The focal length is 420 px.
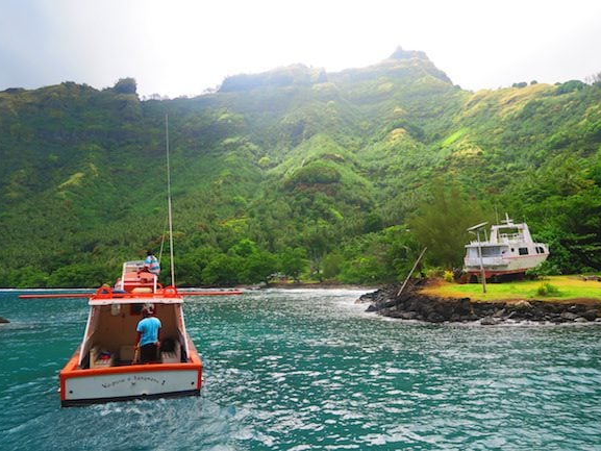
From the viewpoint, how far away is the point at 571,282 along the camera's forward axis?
37.2m

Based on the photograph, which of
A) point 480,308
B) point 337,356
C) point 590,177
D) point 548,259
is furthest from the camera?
point 590,177

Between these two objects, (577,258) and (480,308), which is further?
(577,258)

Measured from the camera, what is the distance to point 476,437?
10.8 metres

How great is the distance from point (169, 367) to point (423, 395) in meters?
8.73

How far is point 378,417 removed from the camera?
1258 cm

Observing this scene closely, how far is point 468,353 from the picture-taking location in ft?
68.9

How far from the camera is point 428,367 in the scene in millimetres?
18692

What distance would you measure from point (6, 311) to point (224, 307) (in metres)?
30.0

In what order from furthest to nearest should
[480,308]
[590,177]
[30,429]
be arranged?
[590,177] → [480,308] → [30,429]

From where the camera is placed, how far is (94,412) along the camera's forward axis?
12.2m

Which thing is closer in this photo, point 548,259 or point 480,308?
point 480,308

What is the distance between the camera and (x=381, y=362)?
65.2ft

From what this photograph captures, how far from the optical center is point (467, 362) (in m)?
19.1

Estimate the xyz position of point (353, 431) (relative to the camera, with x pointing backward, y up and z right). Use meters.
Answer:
(-11.49, -5.71, 1.47)

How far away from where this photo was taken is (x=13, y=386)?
1695 cm

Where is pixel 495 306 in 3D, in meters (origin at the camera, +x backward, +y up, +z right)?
(-31.92, -6.25, 14.94)

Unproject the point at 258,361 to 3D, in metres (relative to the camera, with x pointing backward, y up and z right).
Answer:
(-21.18, -6.97, -2.13)

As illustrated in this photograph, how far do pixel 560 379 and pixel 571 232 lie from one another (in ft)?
128

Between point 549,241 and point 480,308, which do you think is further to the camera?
point 549,241

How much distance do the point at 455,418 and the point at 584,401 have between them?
4537mm

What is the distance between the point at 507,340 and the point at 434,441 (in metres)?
15.7

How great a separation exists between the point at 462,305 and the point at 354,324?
8756mm
